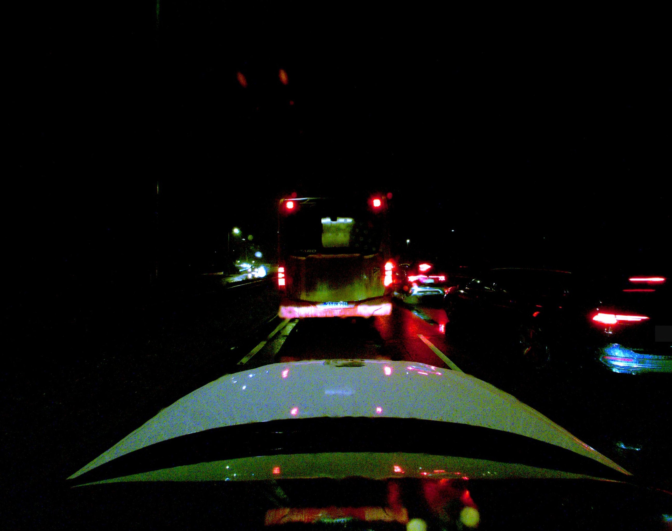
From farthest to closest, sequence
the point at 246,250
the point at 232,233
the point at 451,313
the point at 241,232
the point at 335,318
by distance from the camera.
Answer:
the point at 241,232 > the point at 246,250 > the point at 232,233 > the point at 451,313 > the point at 335,318

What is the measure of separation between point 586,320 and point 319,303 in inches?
167

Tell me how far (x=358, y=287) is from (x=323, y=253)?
1.06m

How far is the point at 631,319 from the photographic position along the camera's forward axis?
2.80 meters

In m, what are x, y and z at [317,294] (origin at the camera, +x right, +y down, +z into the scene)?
(-0.51, 0.65, 5.48)

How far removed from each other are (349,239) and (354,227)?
0.94 feet

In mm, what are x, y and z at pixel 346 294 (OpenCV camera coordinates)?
(124, 668, 5487)

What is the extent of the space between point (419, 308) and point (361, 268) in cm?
392

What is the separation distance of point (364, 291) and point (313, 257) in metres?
1.34

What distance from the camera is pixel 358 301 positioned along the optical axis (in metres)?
5.48

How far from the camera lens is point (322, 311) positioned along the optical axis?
5.48 m

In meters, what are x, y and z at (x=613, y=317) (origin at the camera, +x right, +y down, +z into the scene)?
(3.05, 0.59, 2.81)

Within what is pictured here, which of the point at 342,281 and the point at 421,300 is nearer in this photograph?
the point at 342,281

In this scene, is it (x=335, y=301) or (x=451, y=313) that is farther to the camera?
(x=451, y=313)

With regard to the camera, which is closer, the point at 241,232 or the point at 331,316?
the point at 331,316

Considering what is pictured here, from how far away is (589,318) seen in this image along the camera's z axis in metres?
2.98

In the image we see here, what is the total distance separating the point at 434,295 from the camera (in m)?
10.1

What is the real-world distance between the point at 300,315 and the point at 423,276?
6225mm

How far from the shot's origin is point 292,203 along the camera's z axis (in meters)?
5.60

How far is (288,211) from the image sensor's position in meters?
5.48

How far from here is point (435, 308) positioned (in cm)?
843

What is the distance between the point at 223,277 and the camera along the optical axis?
1426 inches

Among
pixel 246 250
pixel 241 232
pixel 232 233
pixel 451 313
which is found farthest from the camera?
pixel 241 232
